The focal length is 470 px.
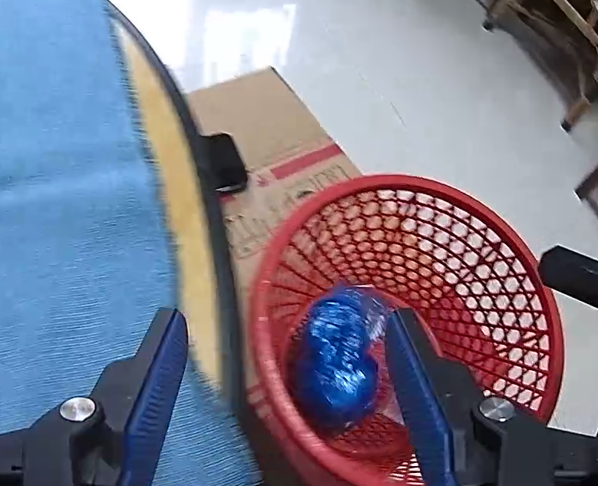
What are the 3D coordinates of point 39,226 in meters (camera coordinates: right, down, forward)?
(-0.141, -0.006, 0.230)

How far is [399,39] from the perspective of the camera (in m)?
1.382

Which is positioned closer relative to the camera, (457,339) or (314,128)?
(457,339)

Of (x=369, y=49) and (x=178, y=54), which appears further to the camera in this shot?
(x=369, y=49)

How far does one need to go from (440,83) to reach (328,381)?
1.205 m

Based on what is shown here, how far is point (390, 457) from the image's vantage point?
1.197 ft

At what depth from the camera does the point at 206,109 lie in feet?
1.687

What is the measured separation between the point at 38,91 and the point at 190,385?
0.218 meters

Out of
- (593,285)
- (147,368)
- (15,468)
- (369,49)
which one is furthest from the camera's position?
(369,49)

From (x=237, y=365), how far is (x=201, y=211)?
8.7cm

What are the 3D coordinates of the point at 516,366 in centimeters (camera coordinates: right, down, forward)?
(17.8, 10.5, 35.1)

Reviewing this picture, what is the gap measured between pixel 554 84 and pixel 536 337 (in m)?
1.527

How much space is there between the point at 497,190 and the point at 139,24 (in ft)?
3.635

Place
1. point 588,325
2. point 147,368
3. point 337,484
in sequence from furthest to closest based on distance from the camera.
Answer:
point 588,325
point 337,484
point 147,368

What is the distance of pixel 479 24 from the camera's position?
155.3cm

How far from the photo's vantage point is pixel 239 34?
49.43 inches

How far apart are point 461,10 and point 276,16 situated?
0.770 m

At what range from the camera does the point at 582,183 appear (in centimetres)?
121.2

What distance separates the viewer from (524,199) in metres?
1.162

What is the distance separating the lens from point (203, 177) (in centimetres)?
26.9

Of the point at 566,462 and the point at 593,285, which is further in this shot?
the point at 593,285

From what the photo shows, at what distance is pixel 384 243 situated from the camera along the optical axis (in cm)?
41.2

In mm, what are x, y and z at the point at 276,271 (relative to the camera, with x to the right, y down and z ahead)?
(-14, 19, 305)
